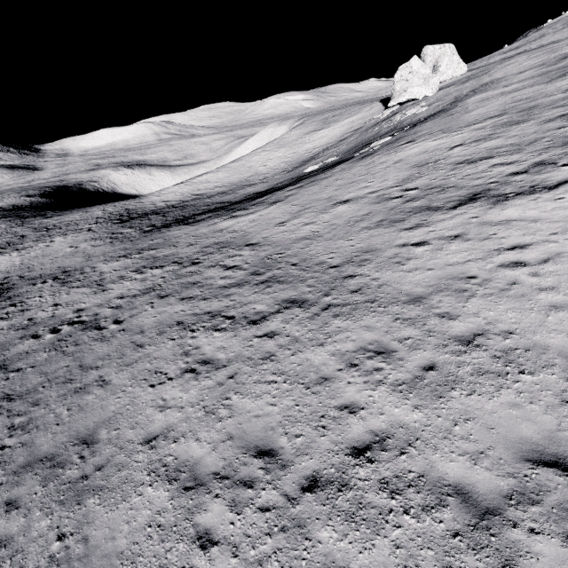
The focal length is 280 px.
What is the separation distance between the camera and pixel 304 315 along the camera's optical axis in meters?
10.7

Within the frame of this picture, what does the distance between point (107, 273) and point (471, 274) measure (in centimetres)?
2332

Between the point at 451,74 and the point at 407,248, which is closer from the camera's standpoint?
the point at 407,248

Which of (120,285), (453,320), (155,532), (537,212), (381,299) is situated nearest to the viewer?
(155,532)

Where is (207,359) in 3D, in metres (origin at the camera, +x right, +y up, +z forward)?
(-2.77, -2.73, 10.23)

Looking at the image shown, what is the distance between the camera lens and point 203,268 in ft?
57.5

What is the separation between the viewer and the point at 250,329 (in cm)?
1099

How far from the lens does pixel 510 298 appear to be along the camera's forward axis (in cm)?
832

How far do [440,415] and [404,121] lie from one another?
127 ft

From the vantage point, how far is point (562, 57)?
3162 cm

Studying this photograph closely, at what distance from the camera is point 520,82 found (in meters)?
27.5

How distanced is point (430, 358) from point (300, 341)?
3.96 metres

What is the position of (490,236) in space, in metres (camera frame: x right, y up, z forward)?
(7.86, 1.81, 10.82)

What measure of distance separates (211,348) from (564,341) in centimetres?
1030

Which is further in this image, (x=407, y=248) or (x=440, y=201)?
(x=440, y=201)

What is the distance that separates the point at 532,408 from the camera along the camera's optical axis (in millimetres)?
5953

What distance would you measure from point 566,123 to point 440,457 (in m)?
20.3

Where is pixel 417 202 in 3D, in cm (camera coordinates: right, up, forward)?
(701, 426, 1491)

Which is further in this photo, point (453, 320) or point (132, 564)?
point (453, 320)

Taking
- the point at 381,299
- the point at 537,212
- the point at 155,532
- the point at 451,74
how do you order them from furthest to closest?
the point at 451,74
the point at 537,212
the point at 381,299
the point at 155,532

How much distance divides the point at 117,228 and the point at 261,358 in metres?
37.6

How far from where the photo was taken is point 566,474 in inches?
197

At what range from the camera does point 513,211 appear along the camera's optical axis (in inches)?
454
